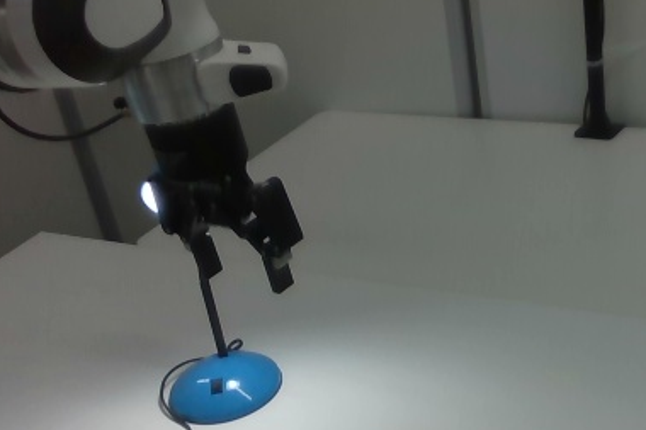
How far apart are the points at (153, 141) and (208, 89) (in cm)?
7.1
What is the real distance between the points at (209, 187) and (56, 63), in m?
0.19
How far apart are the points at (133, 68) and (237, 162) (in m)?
0.11
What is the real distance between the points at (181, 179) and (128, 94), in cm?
7.7
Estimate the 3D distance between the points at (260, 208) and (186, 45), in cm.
13.9
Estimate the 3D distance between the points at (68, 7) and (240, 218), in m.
0.24
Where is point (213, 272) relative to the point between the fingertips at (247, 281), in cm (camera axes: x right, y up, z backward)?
-3.6, 0.9, -2.2
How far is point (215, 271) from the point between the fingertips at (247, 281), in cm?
4.3
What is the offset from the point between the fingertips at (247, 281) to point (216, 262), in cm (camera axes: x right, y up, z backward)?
-3.3, 1.9, -2.4
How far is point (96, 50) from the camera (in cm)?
70.3
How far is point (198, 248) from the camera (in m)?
0.94
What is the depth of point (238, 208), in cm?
86.8
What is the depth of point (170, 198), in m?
0.92
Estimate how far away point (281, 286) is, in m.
0.90
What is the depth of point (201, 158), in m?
0.83
